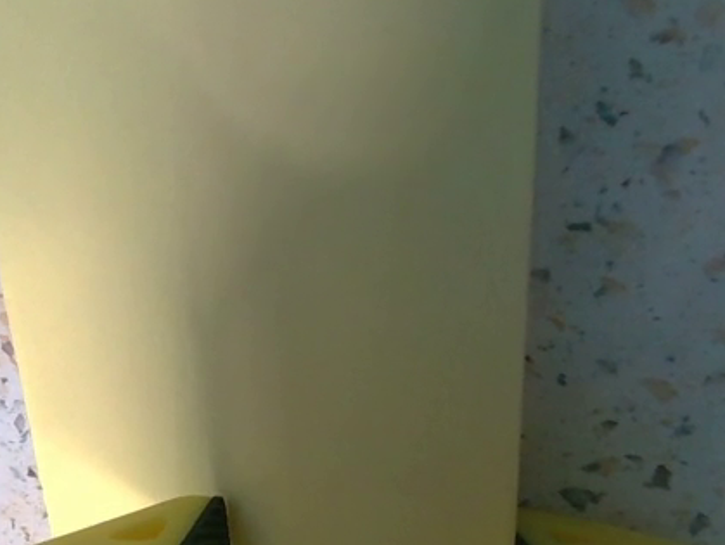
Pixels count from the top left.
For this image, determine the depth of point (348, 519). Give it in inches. 3.5 inches
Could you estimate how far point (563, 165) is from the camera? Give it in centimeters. 7.4 centimeters
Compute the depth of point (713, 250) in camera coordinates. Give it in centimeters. 7.1 centimeters
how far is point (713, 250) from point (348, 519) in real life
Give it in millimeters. 54 millimeters
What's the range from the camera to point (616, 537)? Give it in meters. 0.076 meters
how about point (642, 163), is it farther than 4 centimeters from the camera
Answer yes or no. yes
